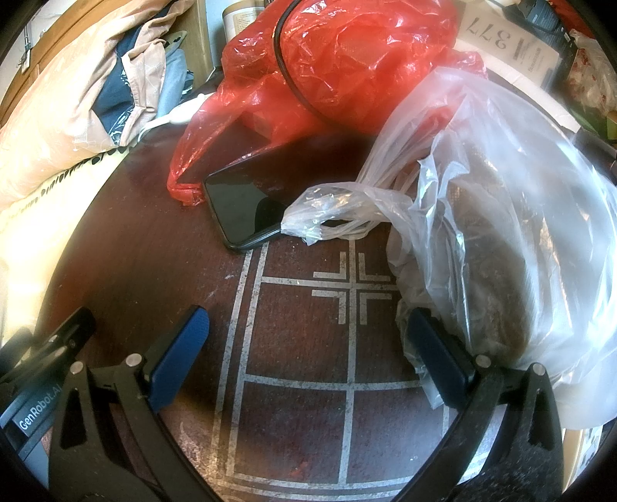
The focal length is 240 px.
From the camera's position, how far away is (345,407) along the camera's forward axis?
0.092 metres

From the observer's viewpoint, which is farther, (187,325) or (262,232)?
(262,232)

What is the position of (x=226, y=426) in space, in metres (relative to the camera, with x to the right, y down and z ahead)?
(-0.037, 0.082, 0.085)

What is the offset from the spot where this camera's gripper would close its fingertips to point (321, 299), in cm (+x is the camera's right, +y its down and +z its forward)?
(0.7, -1.0, -0.6)

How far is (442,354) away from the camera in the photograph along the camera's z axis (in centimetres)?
7.0

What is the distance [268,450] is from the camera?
78 mm

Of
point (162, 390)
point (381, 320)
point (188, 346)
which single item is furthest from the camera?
point (381, 320)

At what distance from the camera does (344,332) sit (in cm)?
11.3

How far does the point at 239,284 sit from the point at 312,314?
0.144 feet

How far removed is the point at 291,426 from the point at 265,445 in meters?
0.016

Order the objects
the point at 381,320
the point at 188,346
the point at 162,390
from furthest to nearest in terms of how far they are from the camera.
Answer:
the point at 381,320 > the point at 188,346 > the point at 162,390

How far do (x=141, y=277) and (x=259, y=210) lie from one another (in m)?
0.091

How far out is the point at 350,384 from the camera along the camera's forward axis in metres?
0.098

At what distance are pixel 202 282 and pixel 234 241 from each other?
0.101 ft

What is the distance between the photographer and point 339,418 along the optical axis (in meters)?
0.089

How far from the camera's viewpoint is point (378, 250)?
141 mm

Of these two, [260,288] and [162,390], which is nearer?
[162,390]

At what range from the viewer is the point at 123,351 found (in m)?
0.099

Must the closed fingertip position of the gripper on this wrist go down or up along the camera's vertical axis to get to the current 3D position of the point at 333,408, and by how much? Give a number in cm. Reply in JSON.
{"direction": "down", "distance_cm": 3.6}

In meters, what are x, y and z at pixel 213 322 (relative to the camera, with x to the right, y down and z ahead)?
(-0.048, 0.038, 0.115)

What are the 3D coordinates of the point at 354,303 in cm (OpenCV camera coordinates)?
(2.6, 2.8, 12.2)

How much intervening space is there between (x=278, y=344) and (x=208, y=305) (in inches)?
1.73

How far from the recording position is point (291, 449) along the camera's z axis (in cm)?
7.9

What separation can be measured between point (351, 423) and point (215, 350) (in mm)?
75

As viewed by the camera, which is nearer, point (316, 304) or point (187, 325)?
point (187, 325)

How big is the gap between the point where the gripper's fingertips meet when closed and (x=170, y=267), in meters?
0.090

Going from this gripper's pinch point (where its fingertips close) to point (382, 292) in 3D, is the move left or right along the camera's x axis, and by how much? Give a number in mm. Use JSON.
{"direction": "right", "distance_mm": 41}
